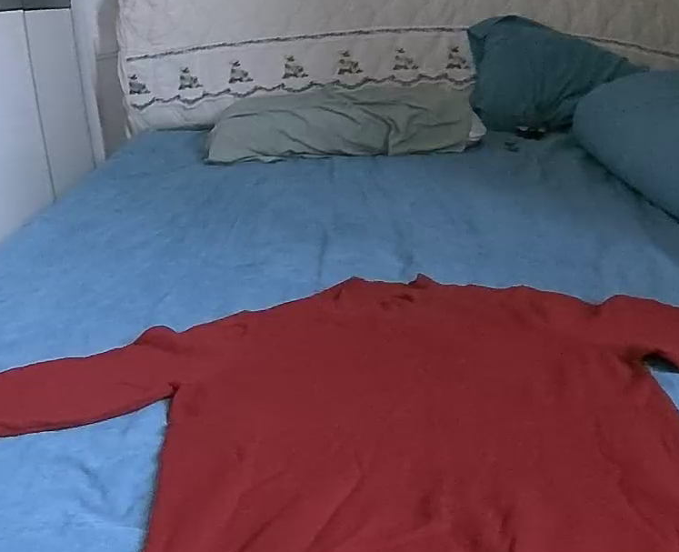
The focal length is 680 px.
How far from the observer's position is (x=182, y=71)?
1.931 m

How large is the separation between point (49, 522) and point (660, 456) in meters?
0.472

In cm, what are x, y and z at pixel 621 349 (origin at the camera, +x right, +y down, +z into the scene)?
(28.8, 6.3, 64.9)

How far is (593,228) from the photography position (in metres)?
1.034

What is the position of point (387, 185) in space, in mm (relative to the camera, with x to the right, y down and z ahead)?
(92, -173, 1288)

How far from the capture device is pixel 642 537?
0.400m

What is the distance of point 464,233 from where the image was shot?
101.4 cm

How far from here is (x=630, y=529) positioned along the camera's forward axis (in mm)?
409

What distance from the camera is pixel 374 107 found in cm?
163.2

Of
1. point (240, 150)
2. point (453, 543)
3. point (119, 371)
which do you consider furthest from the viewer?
point (240, 150)

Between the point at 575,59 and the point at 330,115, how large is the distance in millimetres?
730

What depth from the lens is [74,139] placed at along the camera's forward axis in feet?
6.422

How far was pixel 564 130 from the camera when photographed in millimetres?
1737

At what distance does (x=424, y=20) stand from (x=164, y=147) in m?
0.827

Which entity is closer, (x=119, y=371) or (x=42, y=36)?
(x=119, y=371)

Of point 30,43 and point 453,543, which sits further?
point 30,43

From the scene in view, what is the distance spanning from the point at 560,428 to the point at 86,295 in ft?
2.029

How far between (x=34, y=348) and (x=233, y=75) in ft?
4.587

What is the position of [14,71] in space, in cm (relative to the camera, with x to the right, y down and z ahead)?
(-81.9, -57.7, 158.4)

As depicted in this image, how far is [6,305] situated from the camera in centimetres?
82.5

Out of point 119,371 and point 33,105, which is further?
point 33,105

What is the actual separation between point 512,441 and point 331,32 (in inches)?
64.24

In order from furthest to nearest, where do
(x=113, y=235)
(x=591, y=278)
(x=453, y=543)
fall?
1. (x=113, y=235)
2. (x=591, y=278)
3. (x=453, y=543)
